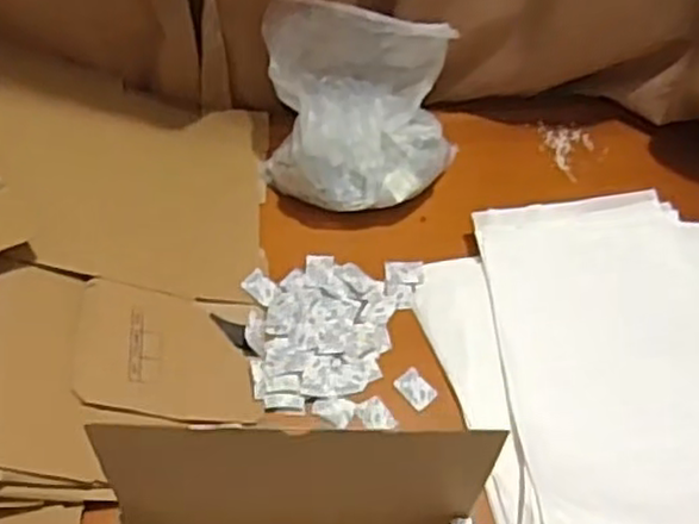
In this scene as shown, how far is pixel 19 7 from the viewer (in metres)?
0.854

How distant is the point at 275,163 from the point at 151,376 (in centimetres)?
29.9

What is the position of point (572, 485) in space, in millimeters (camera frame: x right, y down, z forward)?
(206, 211, 752)

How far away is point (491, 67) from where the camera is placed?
0.985 m

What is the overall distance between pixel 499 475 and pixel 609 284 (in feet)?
0.824

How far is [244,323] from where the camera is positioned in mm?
834

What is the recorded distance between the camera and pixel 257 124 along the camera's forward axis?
1.007 m

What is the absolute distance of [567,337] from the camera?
852 millimetres

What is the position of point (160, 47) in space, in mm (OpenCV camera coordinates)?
(-202, -219, 888)

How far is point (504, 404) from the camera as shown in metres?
0.806

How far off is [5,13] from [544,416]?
681mm

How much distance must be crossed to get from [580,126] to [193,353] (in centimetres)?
55.8

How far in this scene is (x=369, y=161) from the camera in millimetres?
912

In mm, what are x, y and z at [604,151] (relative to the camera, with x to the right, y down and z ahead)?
(302, -124, 1038)

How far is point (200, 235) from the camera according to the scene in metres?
0.876

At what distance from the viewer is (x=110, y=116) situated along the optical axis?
914mm
